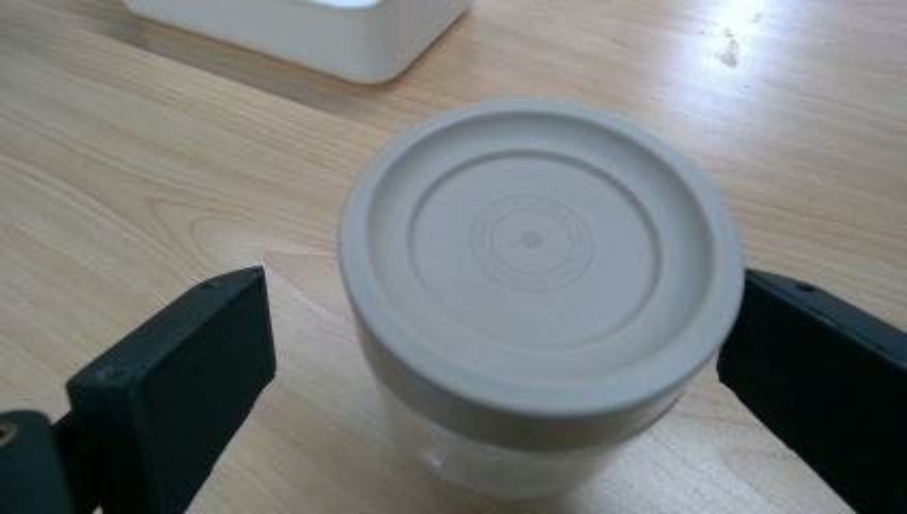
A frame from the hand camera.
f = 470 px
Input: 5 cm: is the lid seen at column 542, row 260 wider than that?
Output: yes
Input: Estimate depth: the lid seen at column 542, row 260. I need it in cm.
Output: roughly 10.0 cm
